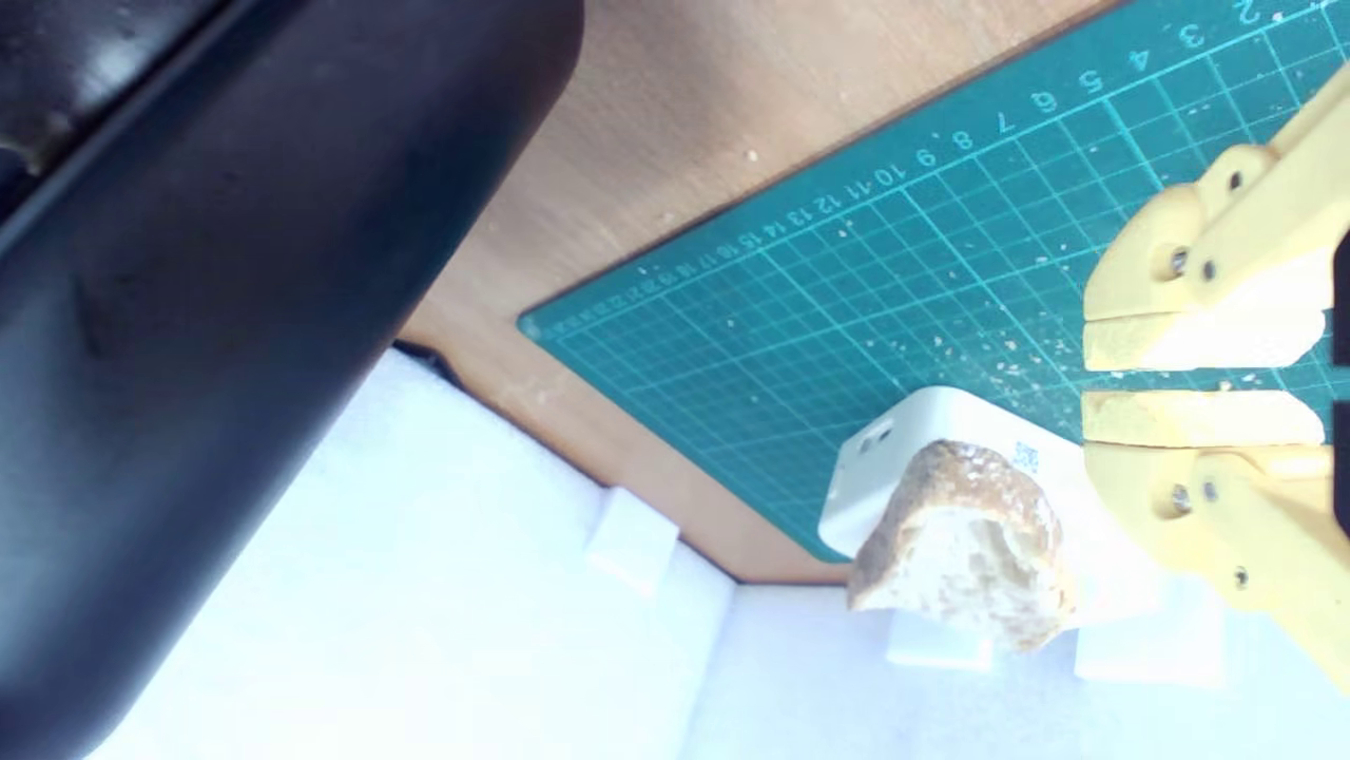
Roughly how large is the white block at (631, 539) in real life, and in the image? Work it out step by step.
True span ≈ 6.5 cm
Edge pixels: (611, 574), (650, 507)
Apparent span = √((650 − 611)² + (574 − 507)²) = 78 px
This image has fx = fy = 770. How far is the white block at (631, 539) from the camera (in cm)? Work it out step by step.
Depth = focal length × true span / apparent span = 770 × 6.5 / 78 = 64.2 cm
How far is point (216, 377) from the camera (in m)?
0.150
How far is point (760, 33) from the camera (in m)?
0.271
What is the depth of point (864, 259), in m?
0.333
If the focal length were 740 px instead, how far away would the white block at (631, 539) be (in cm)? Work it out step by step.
Depth = focal length × true span / apparent span = 740 × 6.5 / 78 = 61.7 cm
